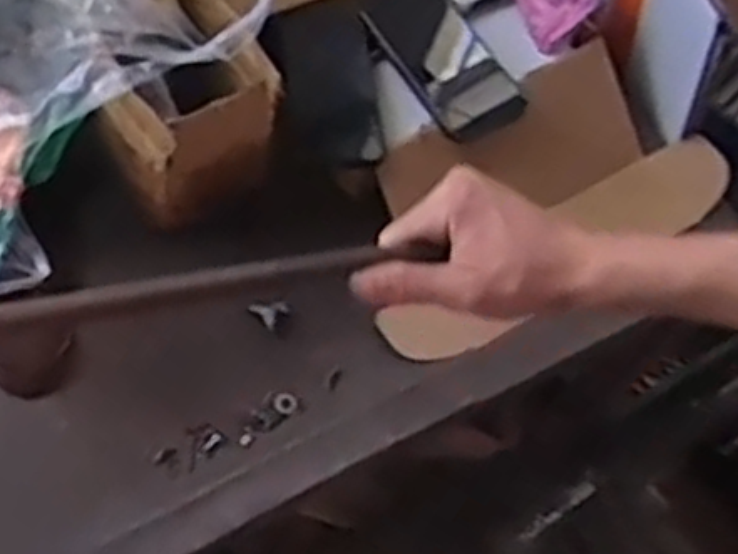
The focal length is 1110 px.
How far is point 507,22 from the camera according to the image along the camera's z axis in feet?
3.470

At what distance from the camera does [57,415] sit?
857 millimetres

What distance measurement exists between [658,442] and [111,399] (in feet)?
3.101

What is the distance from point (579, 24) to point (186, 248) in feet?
1.326

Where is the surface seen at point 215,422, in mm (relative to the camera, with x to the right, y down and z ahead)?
(-128, 120, 906)

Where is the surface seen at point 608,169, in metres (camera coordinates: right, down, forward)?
(0.217, -0.100, 1.082)

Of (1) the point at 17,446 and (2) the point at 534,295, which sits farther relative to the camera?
(1) the point at 17,446

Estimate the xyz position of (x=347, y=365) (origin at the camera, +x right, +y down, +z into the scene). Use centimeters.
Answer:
(-2.1, 7.5, 94.8)

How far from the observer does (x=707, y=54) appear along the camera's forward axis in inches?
38.59

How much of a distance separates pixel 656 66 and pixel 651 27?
38 millimetres

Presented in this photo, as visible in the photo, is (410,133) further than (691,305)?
Yes

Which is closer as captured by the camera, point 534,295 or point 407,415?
point 534,295

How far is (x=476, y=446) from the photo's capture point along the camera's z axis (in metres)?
1.476

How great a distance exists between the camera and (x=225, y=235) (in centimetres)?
100.0

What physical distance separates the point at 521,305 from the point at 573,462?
1.027m

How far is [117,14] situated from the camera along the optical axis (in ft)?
2.800

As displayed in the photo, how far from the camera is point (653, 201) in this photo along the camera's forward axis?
3.551 ft

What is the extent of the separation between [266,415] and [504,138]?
332 millimetres

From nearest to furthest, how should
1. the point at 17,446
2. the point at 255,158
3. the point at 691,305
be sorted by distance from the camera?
1. the point at 691,305
2. the point at 17,446
3. the point at 255,158

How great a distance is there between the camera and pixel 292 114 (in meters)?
0.922

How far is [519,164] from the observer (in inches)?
41.04

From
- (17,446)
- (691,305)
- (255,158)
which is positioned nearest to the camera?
(691,305)

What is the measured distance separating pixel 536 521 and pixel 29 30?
1074 mm
